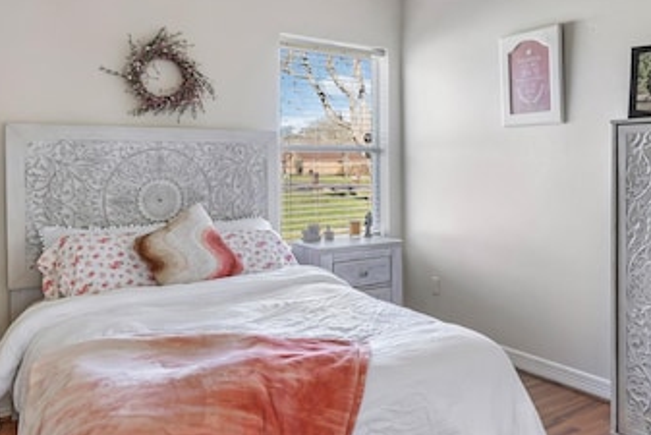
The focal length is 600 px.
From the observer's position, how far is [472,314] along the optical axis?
13.4 ft

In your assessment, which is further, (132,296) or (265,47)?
(265,47)

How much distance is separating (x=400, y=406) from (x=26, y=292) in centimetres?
229

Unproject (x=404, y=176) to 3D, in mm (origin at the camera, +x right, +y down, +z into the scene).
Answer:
(615, -317, 4593)

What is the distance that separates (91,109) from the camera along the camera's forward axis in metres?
3.49

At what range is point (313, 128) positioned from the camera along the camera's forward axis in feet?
14.2

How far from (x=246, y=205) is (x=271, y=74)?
0.89 m

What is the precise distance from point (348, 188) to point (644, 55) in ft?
7.52

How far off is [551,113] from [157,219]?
7.77 feet

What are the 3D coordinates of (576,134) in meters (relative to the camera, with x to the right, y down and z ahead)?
(1.41, -0.47, 3.25)

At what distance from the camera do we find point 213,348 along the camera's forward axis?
7.28 ft

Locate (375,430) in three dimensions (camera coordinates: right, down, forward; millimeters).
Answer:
(161, 642, 1924)

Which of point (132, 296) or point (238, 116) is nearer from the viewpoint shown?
point (132, 296)

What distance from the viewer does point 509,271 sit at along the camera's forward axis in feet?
12.3

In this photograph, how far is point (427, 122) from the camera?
14.1 feet

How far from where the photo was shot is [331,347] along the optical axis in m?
2.18

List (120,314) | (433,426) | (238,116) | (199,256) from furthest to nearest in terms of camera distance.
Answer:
1. (238,116)
2. (199,256)
3. (120,314)
4. (433,426)

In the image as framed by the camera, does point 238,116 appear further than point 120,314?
Yes

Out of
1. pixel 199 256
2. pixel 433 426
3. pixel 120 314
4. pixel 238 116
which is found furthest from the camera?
pixel 238 116

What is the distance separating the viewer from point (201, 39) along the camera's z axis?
375 centimetres

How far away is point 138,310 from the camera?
2.74 metres

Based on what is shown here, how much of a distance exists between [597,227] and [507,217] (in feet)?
2.14

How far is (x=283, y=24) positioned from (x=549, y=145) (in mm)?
1934
